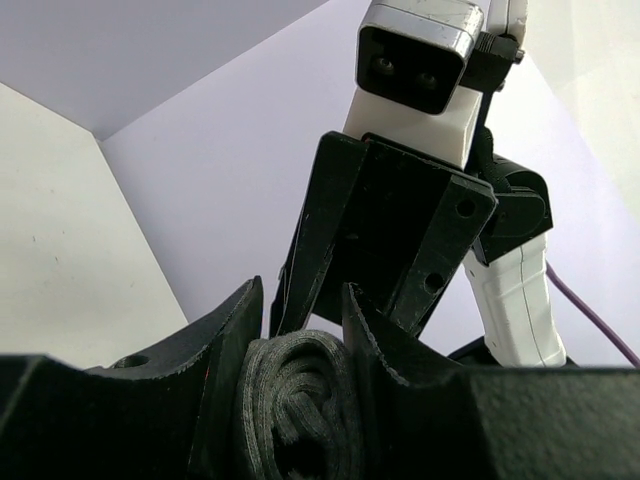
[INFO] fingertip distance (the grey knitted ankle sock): 2.2 in
